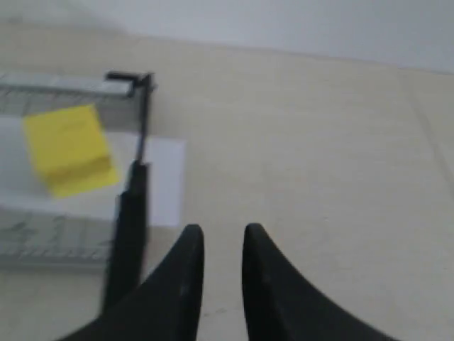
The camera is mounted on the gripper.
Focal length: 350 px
the yellow cube near (69,155) separation from fingertips - 23cm
